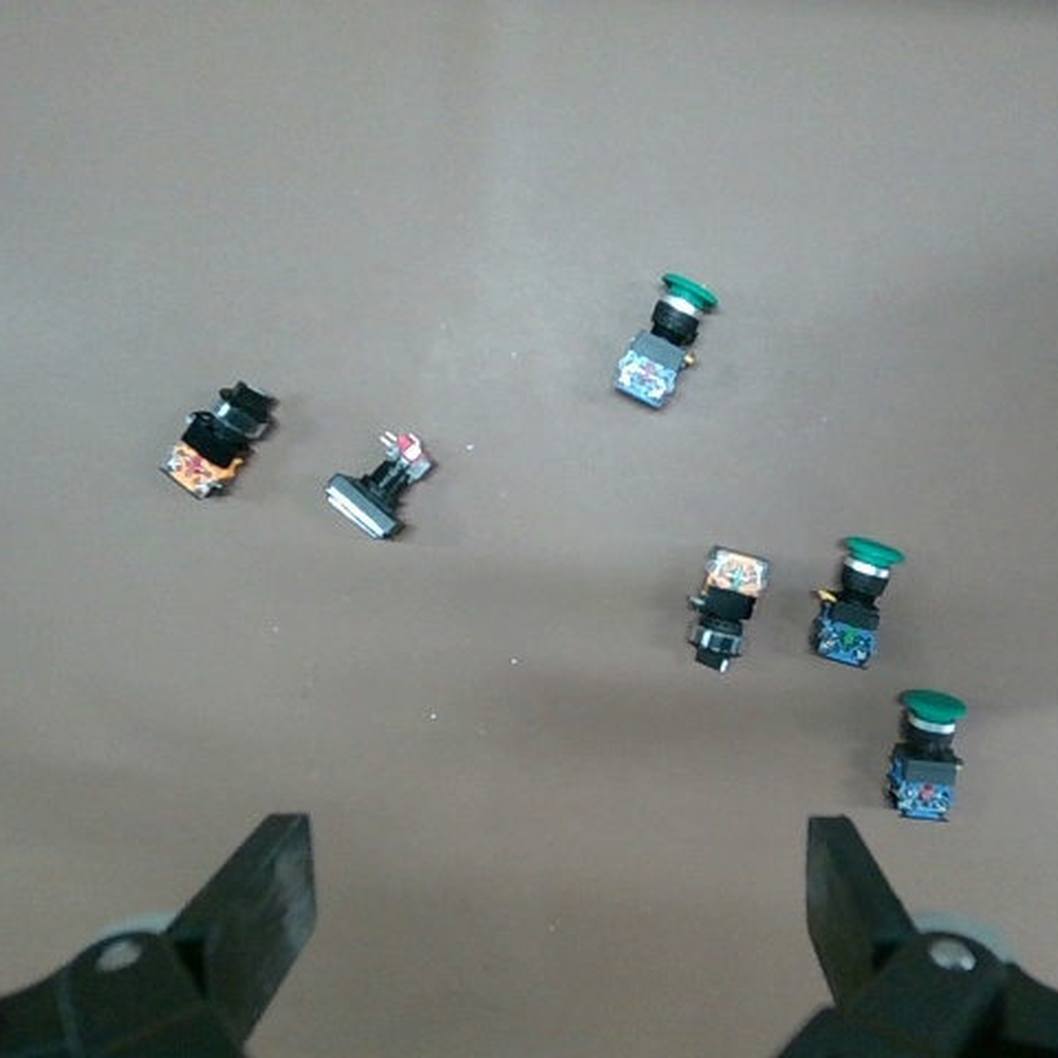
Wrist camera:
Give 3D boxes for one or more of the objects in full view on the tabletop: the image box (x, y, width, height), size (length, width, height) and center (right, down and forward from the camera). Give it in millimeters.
1. small bottle with green cap: [615, 273, 104, 135]; [77, 38, 28]; [84, -114, 520] mm
2. small bottle with green cap: [811, 536, 93, 132]; [78, 40, 26]; [202, 45, 521] mm
3. small black toy figure: [326, 432, 106, 108]; [63, 50, 29]; [-87, -29, 549] mm
4. small black toy figure: [688, 547, 81, 125]; [75, 38, 22]; [122, 50, 534] mm
5. small black toy figure: [161, 381, 117, 117]; [77, 38, 27]; [-193, -58, 560] mm
6. small bottle with green cap: [886, 690, 82, 132]; [80, 38, 27]; [251, 144, 523] mm

